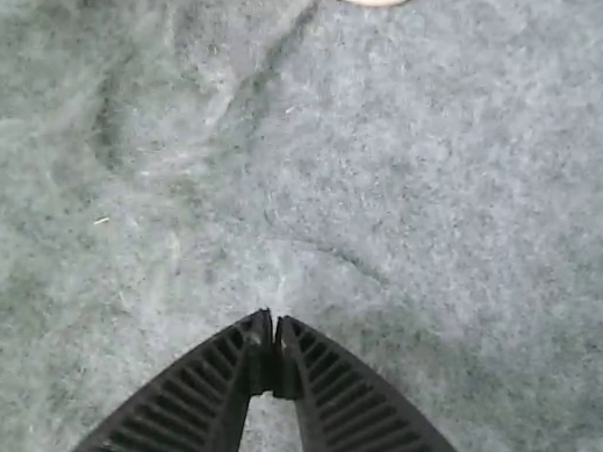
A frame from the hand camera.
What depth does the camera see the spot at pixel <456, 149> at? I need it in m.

0.145 m

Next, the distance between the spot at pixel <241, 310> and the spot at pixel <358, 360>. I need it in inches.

1.8 in

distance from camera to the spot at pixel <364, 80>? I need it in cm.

15.3 cm

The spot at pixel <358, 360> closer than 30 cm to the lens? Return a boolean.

true

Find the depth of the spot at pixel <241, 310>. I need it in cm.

14.2 cm

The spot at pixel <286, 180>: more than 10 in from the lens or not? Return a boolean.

false

